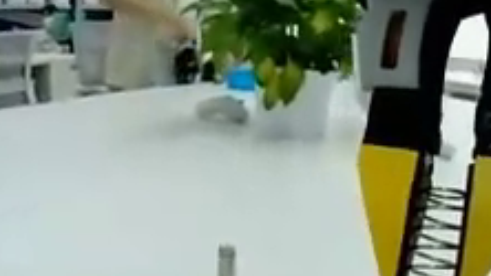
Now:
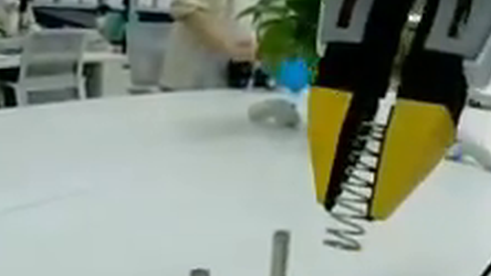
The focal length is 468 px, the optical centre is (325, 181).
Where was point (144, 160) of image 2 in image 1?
[90, 167]
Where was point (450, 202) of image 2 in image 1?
hidden
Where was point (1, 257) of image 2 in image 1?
out of view
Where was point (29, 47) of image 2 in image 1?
out of view
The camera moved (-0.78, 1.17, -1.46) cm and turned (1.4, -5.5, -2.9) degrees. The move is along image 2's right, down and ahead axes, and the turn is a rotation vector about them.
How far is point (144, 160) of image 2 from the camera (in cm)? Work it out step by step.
Match in image 1: (90, 167)
Lens distortion: too large to triangulate
Estimated depth ≈ 62.8 cm
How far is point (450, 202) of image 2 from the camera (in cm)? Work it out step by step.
Match in image 1: hidden, so can't triangulate
Estimated depth ≈ 60.2 cm
